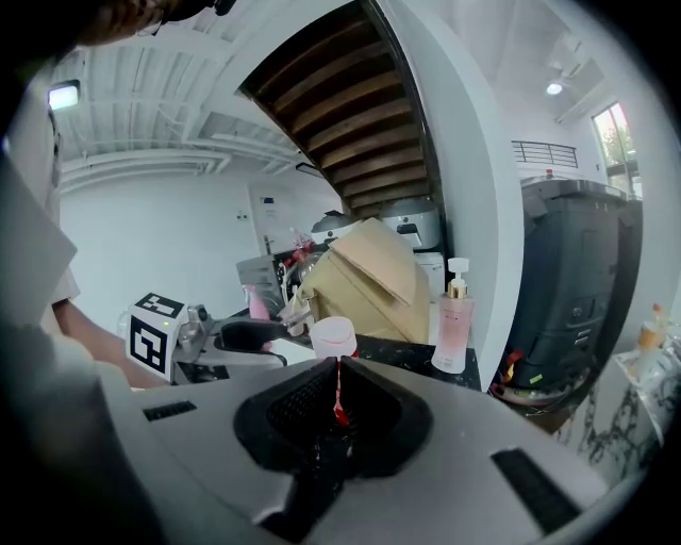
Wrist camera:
What's the depth to the spot at column 266, row 339? Answer: It's about 0.23 meters away.
How far away does the spot at column 215, row 298 sit from the point where this was shot? Answer: The camera is 1.93 meters from the spot at column 215, row 298.
How far away from the viewer does the spot at column 460, row 164 sit? Answer: About 0.70 meters.
In this picture, how far from the camera is the spot at column 329, row 207? Answer: It's roughly 3.99 meters from the lens.
I'd like to know the distance between the spot at column 377, row 213 and the spot at column 266, row 339. Answer: Roughly 2.51 meters in a straight line.
Tell me whether the spot at column 266, row 284 is closer to the camera than the spot at column 377, row 213. (Y/N) Answer: Y.
What depth would a depth sensor at the camera report for the spot at column 389, row 220? Answer: 1.31 meters from the camera.
How far is the spot at column 329, row 207 away from the spot at column 460, row 164? Answer: Approximately 3.63 meters.
